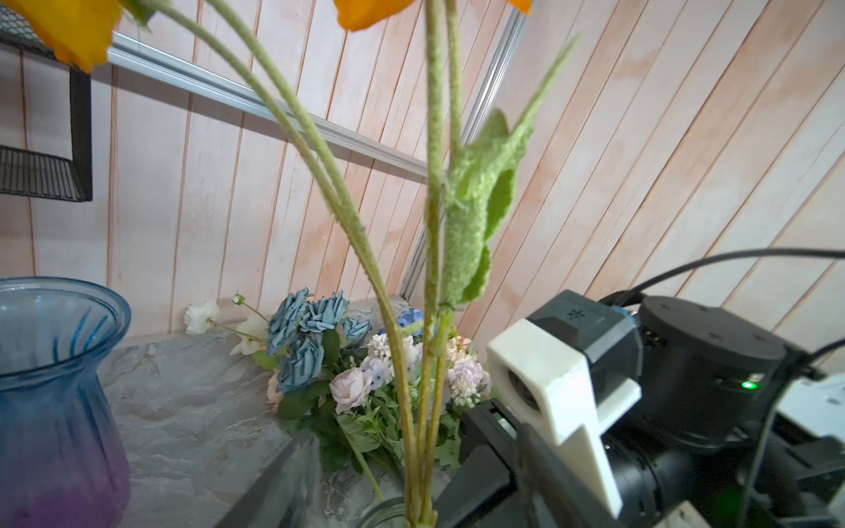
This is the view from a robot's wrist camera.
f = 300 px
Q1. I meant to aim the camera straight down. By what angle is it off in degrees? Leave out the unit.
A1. 73

